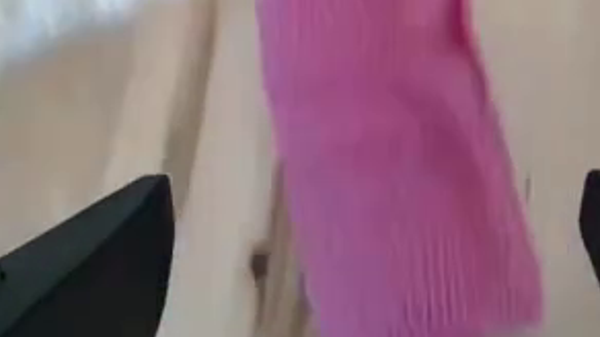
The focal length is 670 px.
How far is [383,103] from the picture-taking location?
155 millimetres

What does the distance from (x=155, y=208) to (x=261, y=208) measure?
9.7cm

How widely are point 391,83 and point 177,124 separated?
0.07 metres

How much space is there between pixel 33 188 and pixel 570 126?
15.6 centimetres

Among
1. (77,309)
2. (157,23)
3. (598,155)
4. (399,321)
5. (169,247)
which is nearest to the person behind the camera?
(77,309)

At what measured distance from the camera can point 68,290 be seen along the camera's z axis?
72 millimetres

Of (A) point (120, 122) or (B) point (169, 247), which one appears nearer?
(B) point (169, 247)

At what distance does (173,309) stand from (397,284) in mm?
70

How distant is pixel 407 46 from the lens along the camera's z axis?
158mm

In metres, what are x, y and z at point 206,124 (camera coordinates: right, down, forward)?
(-0.027, -0.013, 0.198)

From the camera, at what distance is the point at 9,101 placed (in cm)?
20.8

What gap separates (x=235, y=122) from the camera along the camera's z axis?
0.20 meters

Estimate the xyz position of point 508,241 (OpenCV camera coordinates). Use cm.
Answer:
(4.8, 1.6, 15.5)

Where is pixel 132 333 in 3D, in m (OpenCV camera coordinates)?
(-0.022, 0.021, 0.091)

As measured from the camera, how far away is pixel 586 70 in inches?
7.36

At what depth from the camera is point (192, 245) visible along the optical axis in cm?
19.2

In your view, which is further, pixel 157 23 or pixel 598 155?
pixel 157 23

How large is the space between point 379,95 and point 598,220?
65 millimetres

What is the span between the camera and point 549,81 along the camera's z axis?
0.616 ft

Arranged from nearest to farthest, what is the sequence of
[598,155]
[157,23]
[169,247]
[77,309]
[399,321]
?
[77,309] → [169,247] → [399,321] → [598,155] → [157,23]

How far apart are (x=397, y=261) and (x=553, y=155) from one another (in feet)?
0.21

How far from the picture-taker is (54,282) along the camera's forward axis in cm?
7.0

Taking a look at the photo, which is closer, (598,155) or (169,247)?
(169,247)
